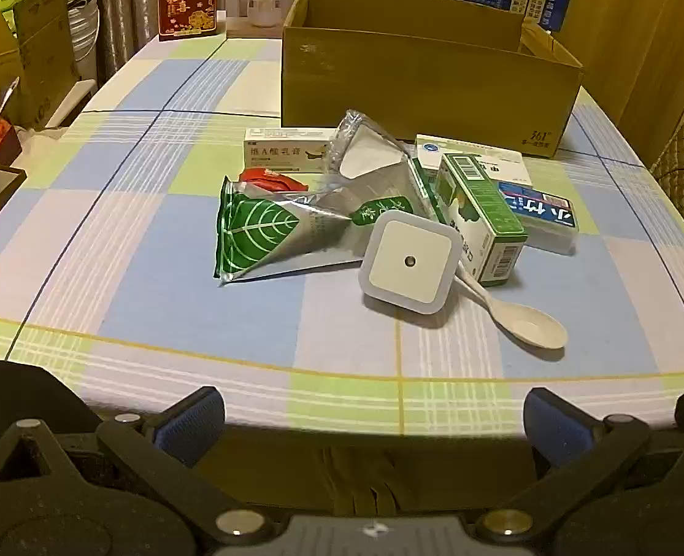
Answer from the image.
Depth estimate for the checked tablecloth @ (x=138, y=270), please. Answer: That's 13.5 inches.
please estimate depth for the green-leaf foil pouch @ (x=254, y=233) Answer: Approximately 13.3 inches.
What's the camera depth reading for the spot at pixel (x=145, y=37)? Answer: 59.9 inches or so.
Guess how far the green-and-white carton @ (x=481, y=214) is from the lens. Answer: 13.1 inches, roughly.
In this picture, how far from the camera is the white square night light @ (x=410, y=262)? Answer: I'd estimate 12.5 inches.
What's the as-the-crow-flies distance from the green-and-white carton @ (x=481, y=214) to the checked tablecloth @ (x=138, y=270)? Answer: 10.7 inches
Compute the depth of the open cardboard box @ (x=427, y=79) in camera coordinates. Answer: Roughly 17.3 inches from the viewpoint.
